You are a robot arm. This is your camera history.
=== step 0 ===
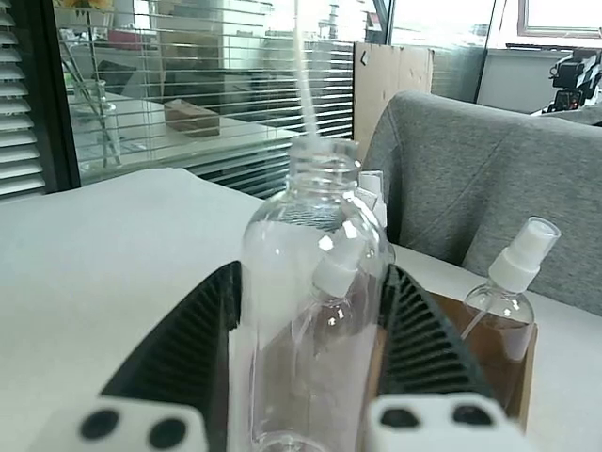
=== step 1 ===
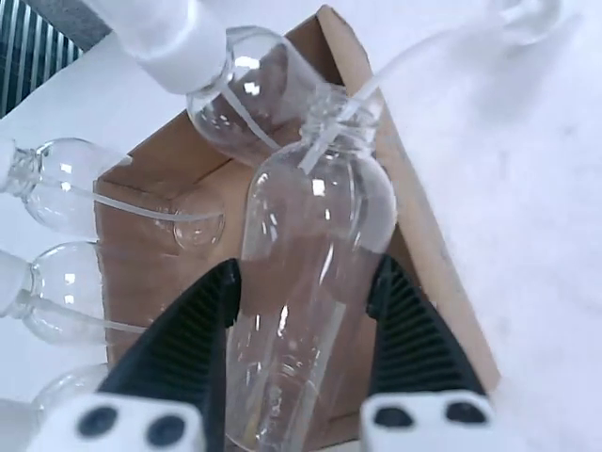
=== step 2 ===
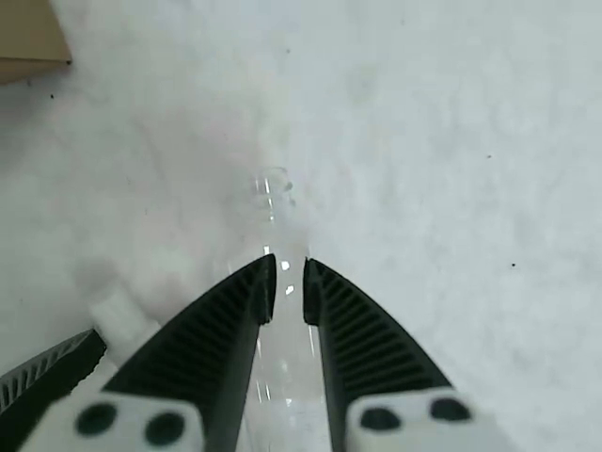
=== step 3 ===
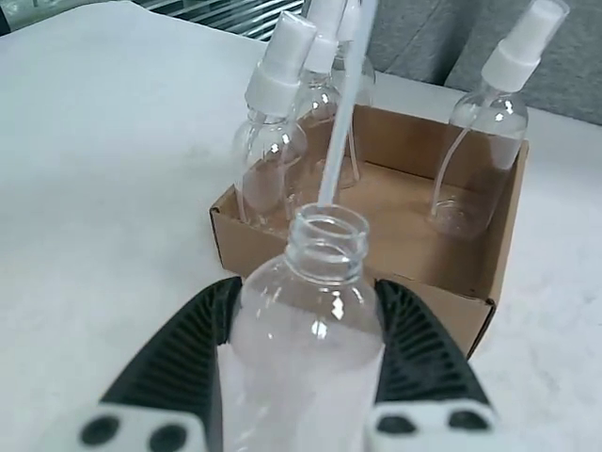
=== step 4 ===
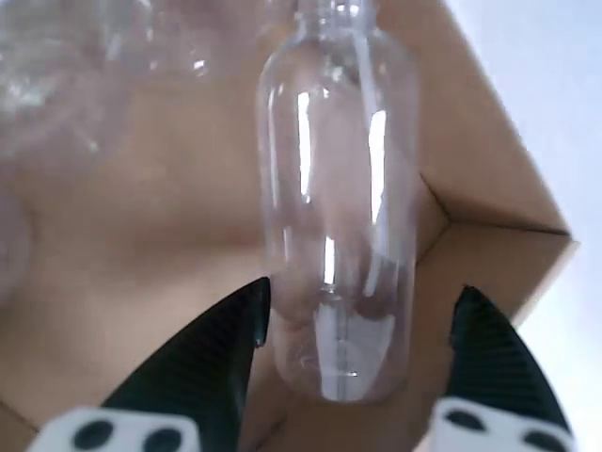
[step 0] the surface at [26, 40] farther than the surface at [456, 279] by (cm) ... 13.8
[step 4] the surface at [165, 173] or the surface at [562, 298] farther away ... surface at [562, 298]
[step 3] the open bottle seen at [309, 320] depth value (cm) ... 12.2
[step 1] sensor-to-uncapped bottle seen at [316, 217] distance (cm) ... 12.2
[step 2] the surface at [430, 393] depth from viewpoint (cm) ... 8.2
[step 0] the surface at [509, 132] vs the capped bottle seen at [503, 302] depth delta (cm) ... 16.7
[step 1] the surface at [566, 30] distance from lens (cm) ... 17.5
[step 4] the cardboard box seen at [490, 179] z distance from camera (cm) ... 14.6
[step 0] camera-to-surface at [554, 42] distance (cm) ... 178.8
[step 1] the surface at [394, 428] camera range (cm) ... 7.4
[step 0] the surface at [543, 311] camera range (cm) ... 42.8
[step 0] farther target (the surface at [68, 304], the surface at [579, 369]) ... surface at [68, 304]
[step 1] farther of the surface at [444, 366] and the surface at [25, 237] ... surface at [25, 237]
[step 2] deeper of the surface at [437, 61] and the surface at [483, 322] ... surface at [483, 322]
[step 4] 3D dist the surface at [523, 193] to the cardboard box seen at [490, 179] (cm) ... 1.2
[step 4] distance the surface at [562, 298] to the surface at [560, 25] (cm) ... 13.3
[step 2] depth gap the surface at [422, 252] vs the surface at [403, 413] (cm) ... 8.5
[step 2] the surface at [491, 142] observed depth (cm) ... 14.8
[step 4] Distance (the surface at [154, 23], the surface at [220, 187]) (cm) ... 5.5
